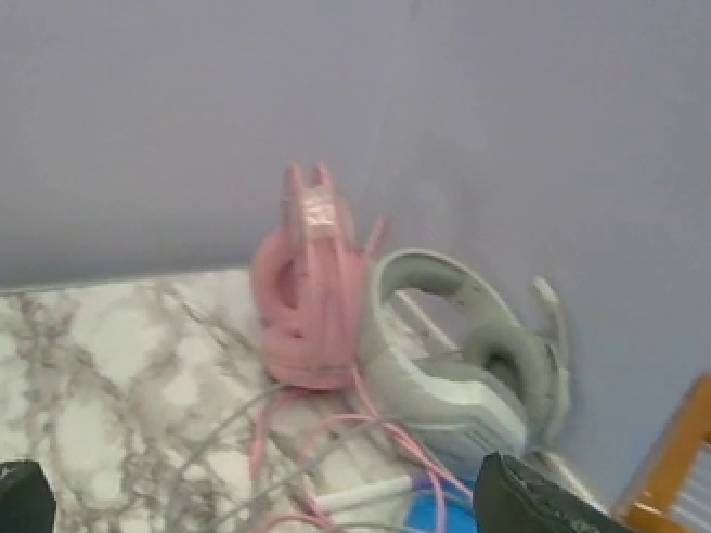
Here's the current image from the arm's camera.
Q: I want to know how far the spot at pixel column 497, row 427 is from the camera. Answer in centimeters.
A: ~65.8 centimeters
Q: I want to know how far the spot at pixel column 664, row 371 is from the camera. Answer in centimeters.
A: ~65.2 centimeters
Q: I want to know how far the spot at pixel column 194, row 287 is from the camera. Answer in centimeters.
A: ~84.1 centimeters
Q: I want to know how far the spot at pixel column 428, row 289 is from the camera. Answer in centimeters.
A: ~78.1 centimeters
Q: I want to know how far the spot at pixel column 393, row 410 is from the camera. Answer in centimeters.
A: ~66.1 centimeters
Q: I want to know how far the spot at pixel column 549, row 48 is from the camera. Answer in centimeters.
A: ~73.5 centimeters
